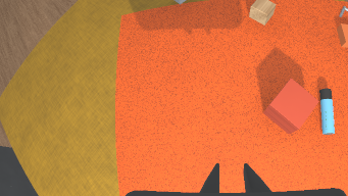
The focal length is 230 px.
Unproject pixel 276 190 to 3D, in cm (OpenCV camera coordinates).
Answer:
(13.5, 12.1, 25.9)

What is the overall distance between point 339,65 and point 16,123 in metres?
0.60

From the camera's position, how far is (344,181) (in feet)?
0.78

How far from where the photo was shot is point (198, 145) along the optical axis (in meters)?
0.30

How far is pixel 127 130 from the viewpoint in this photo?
33.0 cm

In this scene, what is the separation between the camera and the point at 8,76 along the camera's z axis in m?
1.58

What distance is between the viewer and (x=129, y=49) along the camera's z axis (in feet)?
1.22

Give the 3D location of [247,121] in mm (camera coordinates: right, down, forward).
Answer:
(100, 31, 296)

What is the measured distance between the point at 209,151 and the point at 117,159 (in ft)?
0.45

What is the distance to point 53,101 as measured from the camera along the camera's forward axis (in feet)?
1.25

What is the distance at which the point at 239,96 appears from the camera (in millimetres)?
308

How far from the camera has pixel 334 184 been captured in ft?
0.79

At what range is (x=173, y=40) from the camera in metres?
0.36

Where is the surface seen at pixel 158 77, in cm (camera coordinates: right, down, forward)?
(-2.3, -3.2, 34.4)
